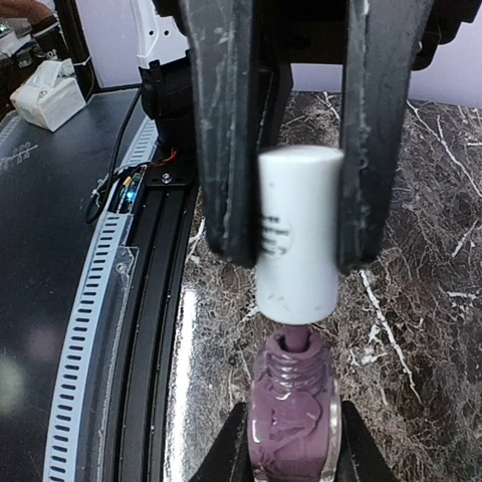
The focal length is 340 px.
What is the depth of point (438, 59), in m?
0.575
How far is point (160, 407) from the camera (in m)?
0.282
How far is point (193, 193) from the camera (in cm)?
43.8
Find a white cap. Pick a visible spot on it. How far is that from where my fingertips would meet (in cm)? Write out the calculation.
Where the fingertips would meet: at (292, 416), depth ≈ 9.4 cm
White cap: at (297, 275), depth ≈ 5.8 cm
Ahead = object depth - fingertip depth = 5.8 - 9.4 = -3.6 cm
Right of the fingertips ≈ 0.1 cm
Down from the fingertips ≈ -4.6 cm
Total distance = √(ahead² + right² + down²) = √((-3.6)² + 0.1² + (-4.6)²) = 5.8 cm
